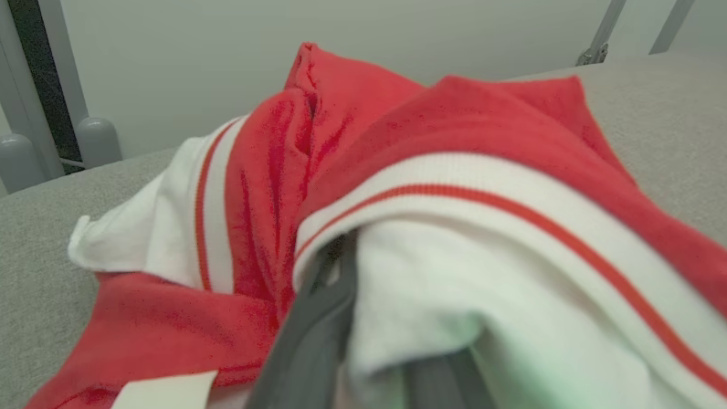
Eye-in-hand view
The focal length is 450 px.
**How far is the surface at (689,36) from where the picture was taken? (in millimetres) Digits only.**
854

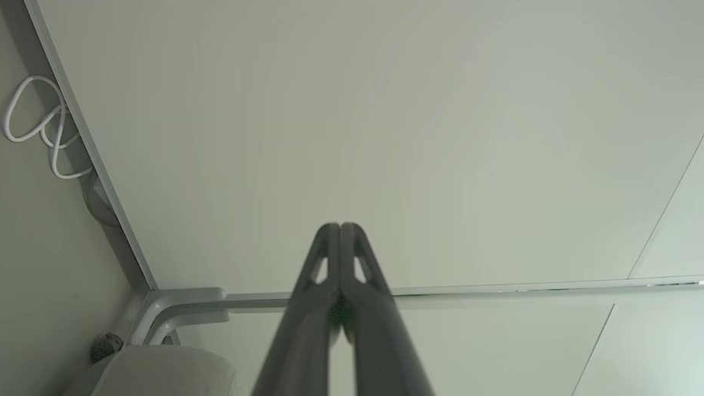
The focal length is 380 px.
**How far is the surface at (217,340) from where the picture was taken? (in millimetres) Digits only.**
1016

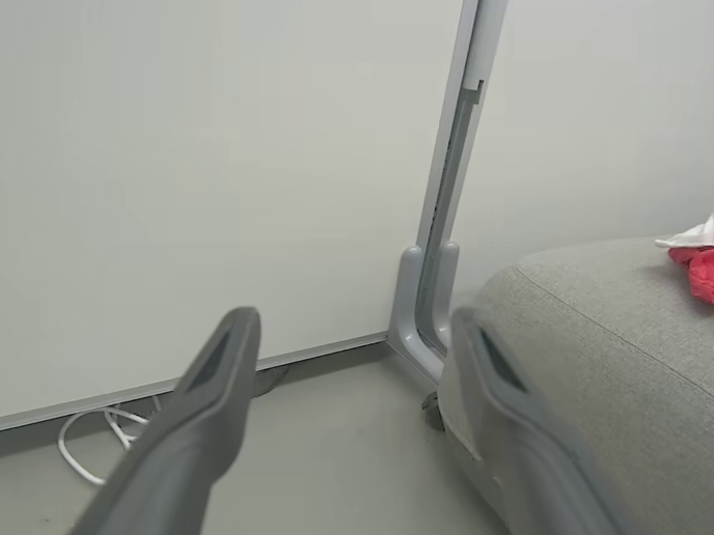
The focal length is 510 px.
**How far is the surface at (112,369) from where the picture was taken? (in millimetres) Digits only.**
663

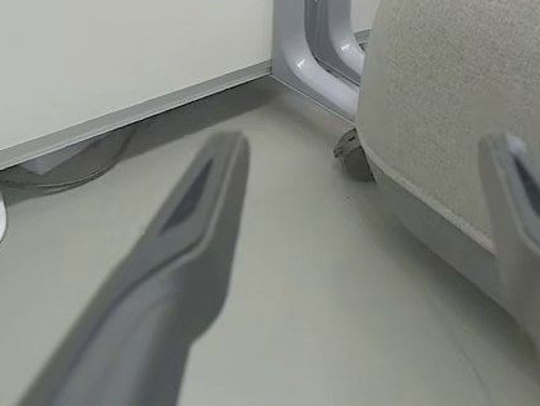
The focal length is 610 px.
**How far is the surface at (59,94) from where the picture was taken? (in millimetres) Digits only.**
611

